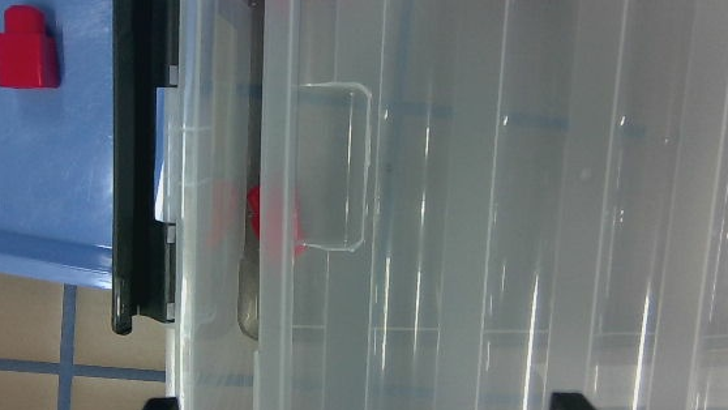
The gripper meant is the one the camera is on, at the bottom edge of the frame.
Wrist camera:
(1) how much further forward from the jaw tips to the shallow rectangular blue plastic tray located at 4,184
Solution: 29.9 cm
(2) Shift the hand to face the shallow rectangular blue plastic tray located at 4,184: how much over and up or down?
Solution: left: 24.8 cm, up: 2.8 cm
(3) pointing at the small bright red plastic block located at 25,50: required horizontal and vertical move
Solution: left: 21.3 cm, up: 12.4 cm
